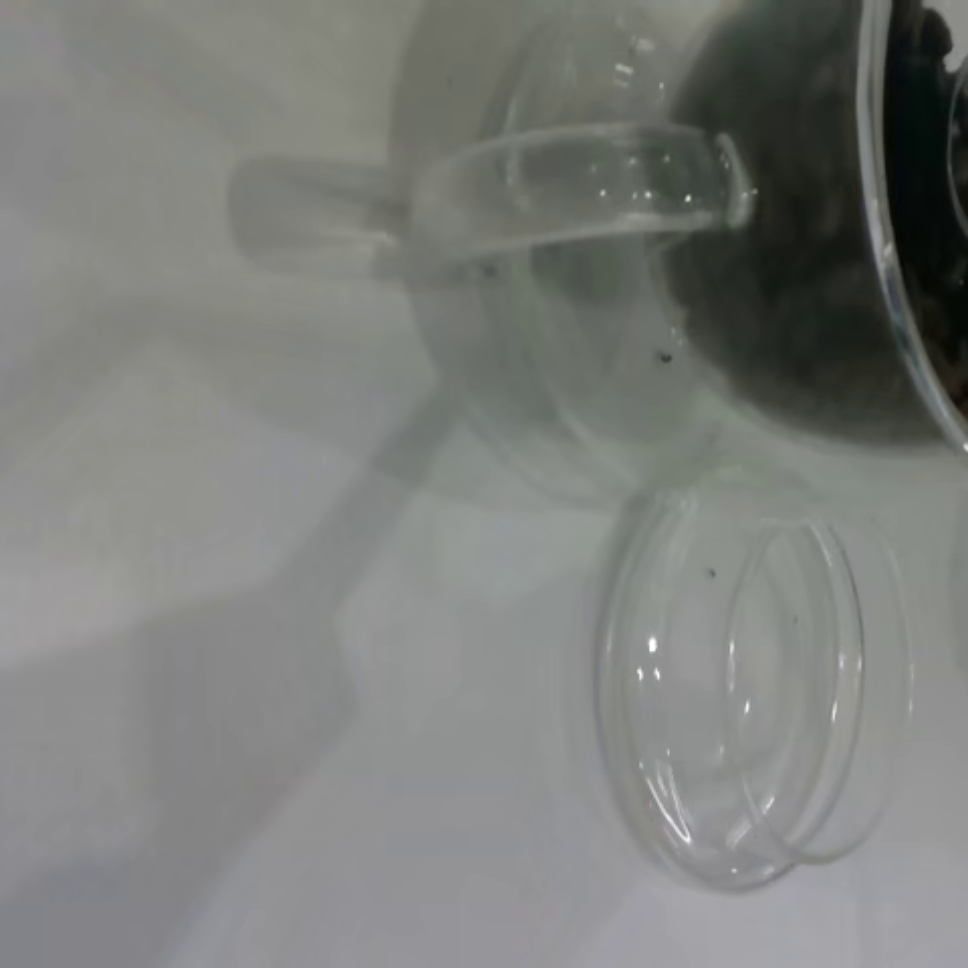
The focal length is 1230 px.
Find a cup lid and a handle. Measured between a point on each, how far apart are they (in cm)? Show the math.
Cup lid: pixel (755, 676), depth ~ 28.8 cm
Handle: pixel (315, 216), depth ~ 19.6 cm
Difference in the image plane ~ 11.5 cm
Depth difference = 28.8 - 19.6 = 9.2 cm
Total distance = sqrt(difference in the image plane**2 + depth difference**2) = sqrt(11.5**2 + 9.2**2) = 14.7 cm
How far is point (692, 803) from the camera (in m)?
0.27
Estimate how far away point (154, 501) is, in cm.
17.3
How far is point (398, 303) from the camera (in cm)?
20.8
